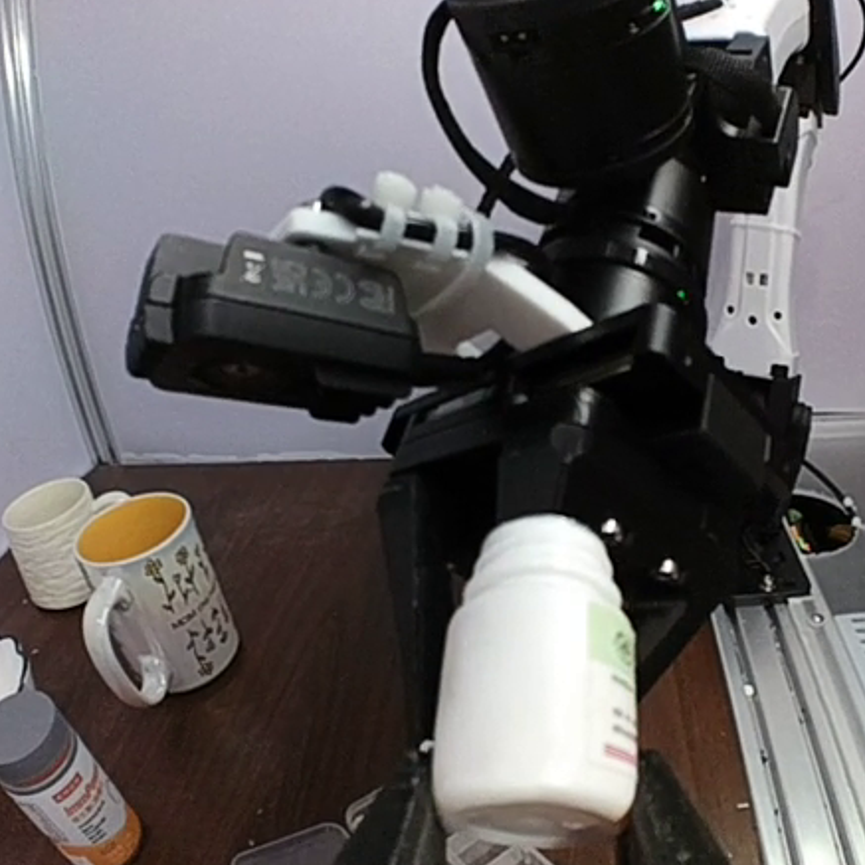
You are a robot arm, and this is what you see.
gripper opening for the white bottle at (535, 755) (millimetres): 26
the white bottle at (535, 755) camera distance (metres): 0.073
